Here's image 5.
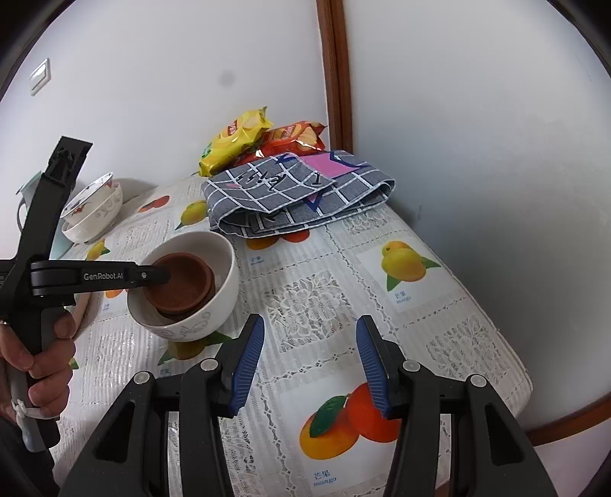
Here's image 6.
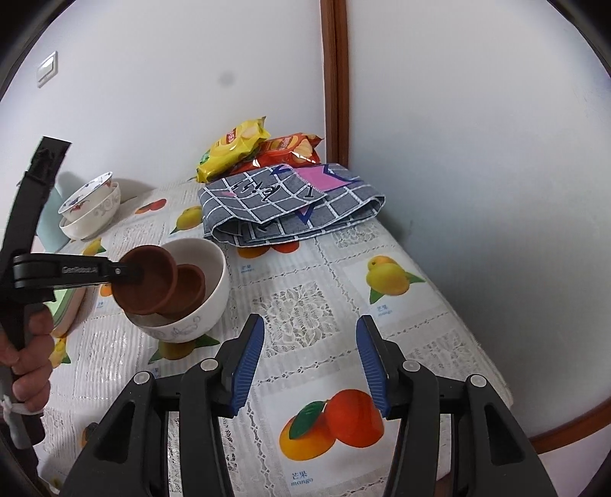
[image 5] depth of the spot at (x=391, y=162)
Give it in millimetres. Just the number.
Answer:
466
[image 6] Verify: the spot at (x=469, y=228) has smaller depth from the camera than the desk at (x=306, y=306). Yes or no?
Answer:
no
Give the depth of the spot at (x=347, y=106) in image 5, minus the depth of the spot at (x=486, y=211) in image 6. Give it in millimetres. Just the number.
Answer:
258
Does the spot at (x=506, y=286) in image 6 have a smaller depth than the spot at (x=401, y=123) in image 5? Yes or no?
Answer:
yes
